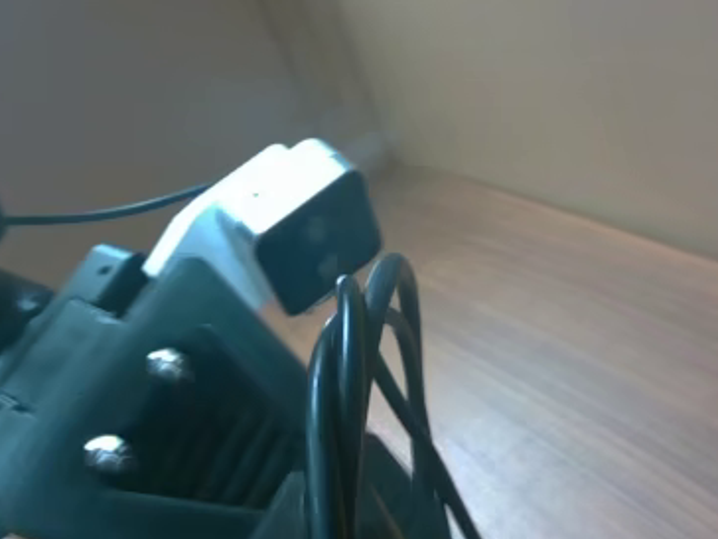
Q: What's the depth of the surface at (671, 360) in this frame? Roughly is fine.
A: 0.61 m
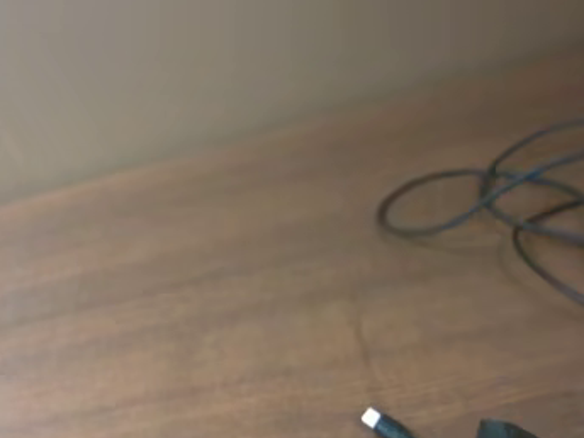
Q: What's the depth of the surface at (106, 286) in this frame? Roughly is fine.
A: 0.41 m
